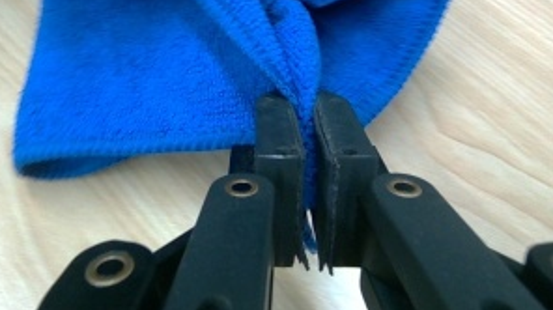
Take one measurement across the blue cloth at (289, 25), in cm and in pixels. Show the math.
Actual size: about 13.2 cm
Edges: (40, 25), (436, 25)
Apparent size = 436 - 40 = 396 px
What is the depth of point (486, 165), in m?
0.14
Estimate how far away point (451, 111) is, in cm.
15.1
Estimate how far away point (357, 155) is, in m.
0.07
